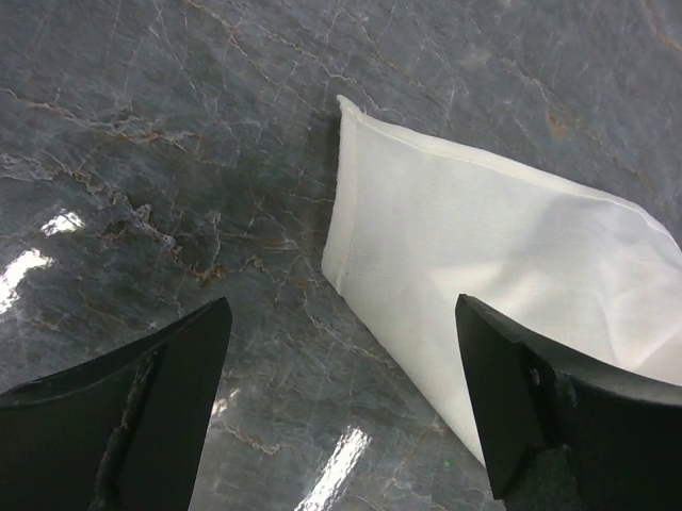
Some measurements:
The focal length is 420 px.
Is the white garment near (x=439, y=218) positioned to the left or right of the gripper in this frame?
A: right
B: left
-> A
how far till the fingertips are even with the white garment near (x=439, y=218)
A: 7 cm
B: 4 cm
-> A
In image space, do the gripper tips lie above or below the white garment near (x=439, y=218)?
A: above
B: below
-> B
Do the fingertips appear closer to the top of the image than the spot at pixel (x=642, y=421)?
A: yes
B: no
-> A
